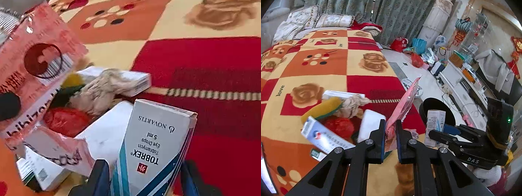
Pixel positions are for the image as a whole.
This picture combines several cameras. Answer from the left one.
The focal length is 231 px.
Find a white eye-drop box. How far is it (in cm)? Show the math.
Position in the image: (152, 172)
Opposite edges: (116, 162), (175, 180)
Size in pixels = √((175 − 116)² + (180 − 162)²) = 62 px
True size ≈ 3.0 cm
Depth = focal length × true size / size in pixels = 231 × 3.0 / 62 = 11.2 cm
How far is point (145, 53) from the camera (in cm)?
39.4
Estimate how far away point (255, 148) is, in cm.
21.6
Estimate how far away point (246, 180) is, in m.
0.198
